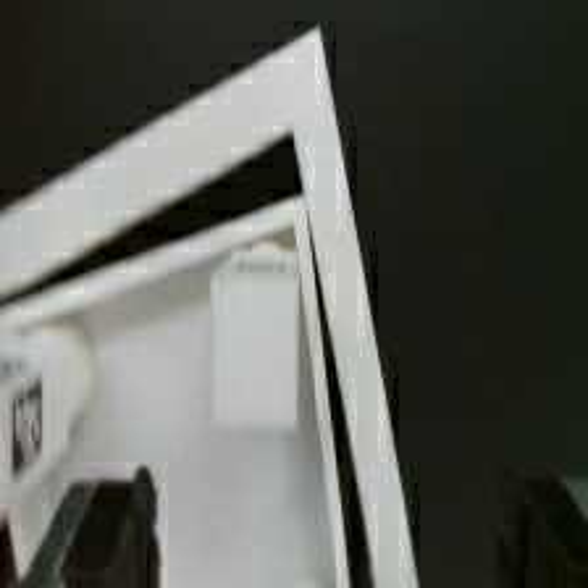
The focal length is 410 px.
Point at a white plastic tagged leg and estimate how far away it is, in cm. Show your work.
Pixel: (255, 295)
Edges: (213, 336), (297, 336)
Span in the image = 297 - 213 = 84 px
True span ~ 2.9 cm
Depth = focal length * true span / span in the image = 410 * 2.9 / 84 = 14.2 cm
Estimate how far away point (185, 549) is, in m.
0.237
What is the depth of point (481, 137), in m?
0.229
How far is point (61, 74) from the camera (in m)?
0.221
